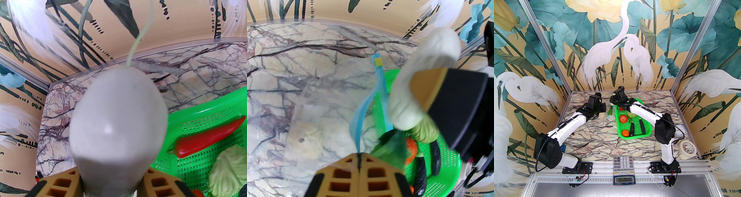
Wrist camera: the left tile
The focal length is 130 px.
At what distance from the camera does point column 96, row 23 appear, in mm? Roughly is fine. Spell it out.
three hundred three millimetres

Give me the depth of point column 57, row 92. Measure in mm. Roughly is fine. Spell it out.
five hundred twenty-seven millimetres

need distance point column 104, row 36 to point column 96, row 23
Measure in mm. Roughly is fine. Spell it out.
fifty-four millimetres

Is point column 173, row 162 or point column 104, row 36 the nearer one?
point column 173, row 162

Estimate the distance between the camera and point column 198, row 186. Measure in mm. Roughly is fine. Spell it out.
one hundred sixty-one millimetres

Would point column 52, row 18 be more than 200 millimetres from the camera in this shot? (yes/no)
yes

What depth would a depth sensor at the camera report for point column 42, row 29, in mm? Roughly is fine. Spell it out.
three hundred nine millimetres

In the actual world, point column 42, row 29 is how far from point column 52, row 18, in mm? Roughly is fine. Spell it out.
sixty millimetres

